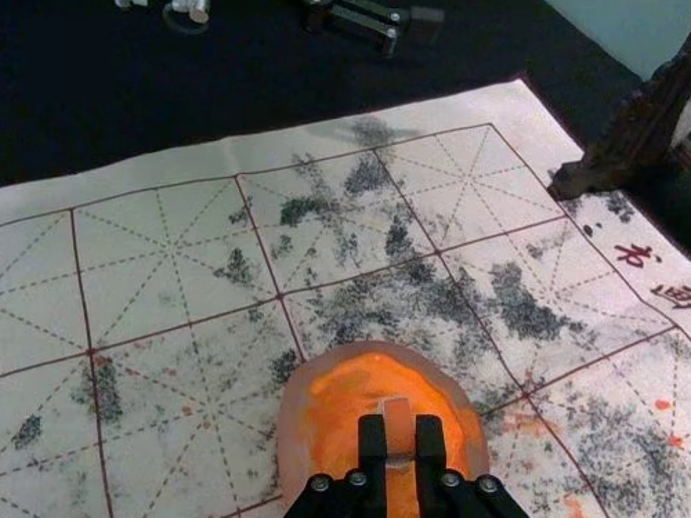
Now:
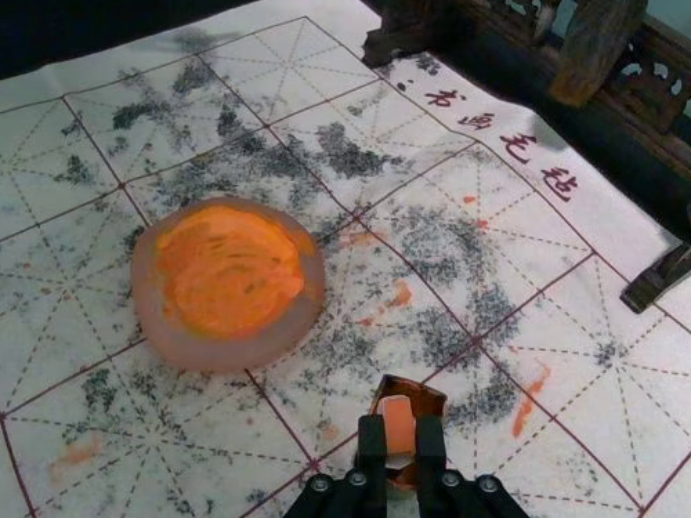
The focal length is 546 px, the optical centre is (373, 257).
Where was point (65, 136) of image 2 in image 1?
[232, 223]
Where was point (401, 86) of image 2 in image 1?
[588, 229]
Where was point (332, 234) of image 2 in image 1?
[496, 409]
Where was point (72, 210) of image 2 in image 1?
[226, 314]
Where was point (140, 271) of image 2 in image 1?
[288, 416]
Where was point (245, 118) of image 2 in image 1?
[416, 237]
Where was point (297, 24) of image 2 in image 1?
[481, 131]
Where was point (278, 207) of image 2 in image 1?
[440, 360]
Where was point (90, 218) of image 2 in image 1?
[242, 329]
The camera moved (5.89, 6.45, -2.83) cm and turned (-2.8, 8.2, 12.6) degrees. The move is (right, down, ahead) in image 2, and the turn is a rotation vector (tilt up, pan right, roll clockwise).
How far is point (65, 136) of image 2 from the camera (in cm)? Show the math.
Match in image 1: (232, 223)
Lens distortion: small
Without the rotation = (232, 223) rotated by (2.8, -8.2, -12.6) degrees = (138, 236)
Parallax in y = 236 - 136 = 100 px
Pixels from centre = 236 - 257 = -21 px
Depth = (focal length · move down - pixels from centre · move ahead) / parallax = (546 · 6.45 - (-21) · (-2.83)) / 100 = (3521.7 - 59.43) / 100 = 3462.27 / 100 = 34.6 cm
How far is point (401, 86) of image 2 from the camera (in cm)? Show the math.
Match in image 1: (588, 229)
Lens distortion: small
Without the rotation = (588, 229) rotated by (2.8, -8.2, -12.6) degrees = (490, 168)
Parallax in x = 490 - 401 = 89 px
Pixels from centre = 490 - 373 = 117 px
Depth = (focal length · move right - pixels from centre · move ahead) / parallax = (546 · 5.89 - 117 · (-2.83)) / 89 = (3215.94 - (-331.11)) / 89 = 3547.05 / 89 = 39.9 cm
